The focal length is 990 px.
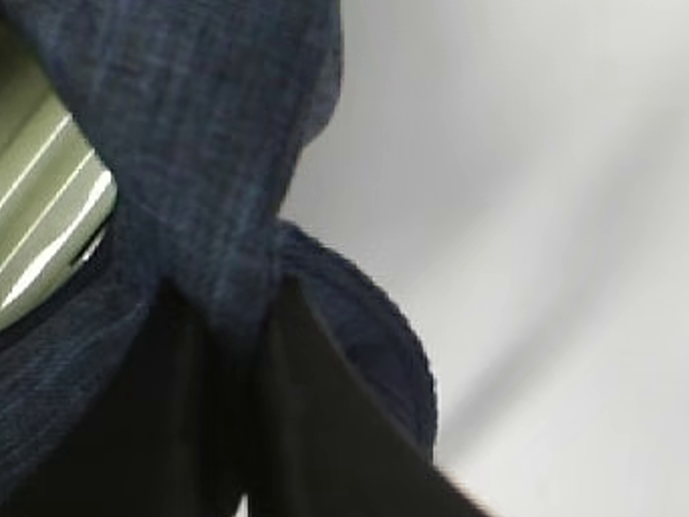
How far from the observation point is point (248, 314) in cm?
10.9

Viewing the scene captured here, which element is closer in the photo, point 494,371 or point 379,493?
point 379,493

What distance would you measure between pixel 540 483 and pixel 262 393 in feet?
0.764

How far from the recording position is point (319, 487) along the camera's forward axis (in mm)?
78

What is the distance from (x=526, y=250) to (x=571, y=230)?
0.014 metres

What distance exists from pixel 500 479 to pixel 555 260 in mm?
68

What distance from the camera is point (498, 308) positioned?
302 mm

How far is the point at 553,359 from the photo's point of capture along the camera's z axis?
304 mm

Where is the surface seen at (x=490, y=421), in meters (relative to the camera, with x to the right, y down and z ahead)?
(0.042, 0.047, 0.308)

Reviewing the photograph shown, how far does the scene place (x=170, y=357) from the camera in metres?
0.096

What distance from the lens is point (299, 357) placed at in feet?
0.319

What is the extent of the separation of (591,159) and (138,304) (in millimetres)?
190

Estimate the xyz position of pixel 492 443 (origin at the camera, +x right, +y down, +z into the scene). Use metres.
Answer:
(0.043, 0.054, 0.310)

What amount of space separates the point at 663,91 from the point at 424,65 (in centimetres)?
6.7

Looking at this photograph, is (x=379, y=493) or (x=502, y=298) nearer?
(x=379, y=493)

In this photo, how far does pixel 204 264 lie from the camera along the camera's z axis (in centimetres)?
11.5

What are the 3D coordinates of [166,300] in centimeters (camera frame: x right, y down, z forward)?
(-2.0, 0.5, 10.8)

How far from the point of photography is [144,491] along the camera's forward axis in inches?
2.98

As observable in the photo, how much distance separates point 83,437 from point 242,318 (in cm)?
3.0

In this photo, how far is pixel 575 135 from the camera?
0.292 m

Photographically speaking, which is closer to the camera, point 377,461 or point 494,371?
point 377,461
